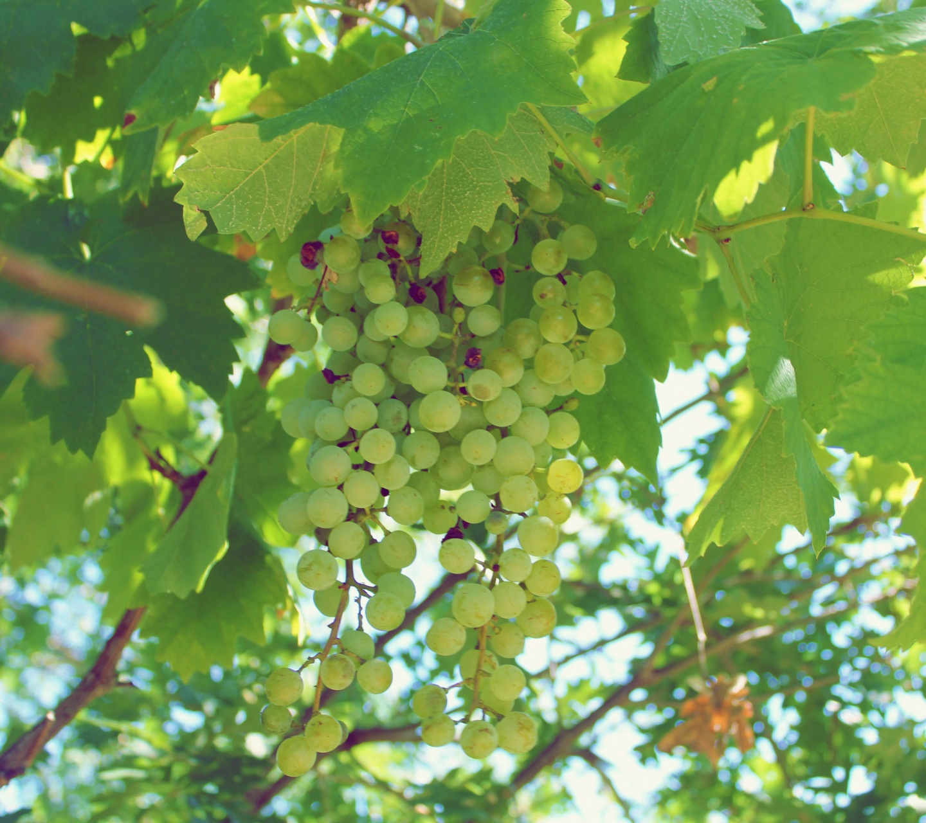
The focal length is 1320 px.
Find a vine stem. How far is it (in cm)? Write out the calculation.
Position in the image: (562, 145)
Edges: (528, 103), (593, 184)
Apparent span = sqrt((593 - 528)^2 + (184 - 103)^2) = 104 px
Actual span: about 4.4 cm
Depth = focal length * actual span / apparent span = 1320 * 4.4 / 104 = 55.8 cm
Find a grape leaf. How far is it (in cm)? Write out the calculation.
Position in the image: (785, 400)
Edges: (755, 278), (824, 544)
Apparent span = sqrt((824 - 755)^2 + (544 - 278)^2) = 275 px
Actual span: about 11.1 cm
Depth = focal length * actual span / apparent span = 1320 * 11.1 / 275 = 53.3 cm
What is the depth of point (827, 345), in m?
0.556
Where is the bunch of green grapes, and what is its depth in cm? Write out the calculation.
Position in the image: (440, 456)
Edges: (426, 742), (477, 233)
Apparent span = sqrt((477 - 426)^2 + (742 - 233)^2) = 512 px
Actual span: about 21.0 cm
Depth = focal length * actual span / apparent span = 1320 * 21.0 / 512 = 54.1 cm
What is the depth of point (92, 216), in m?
0.711
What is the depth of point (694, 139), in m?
0.512
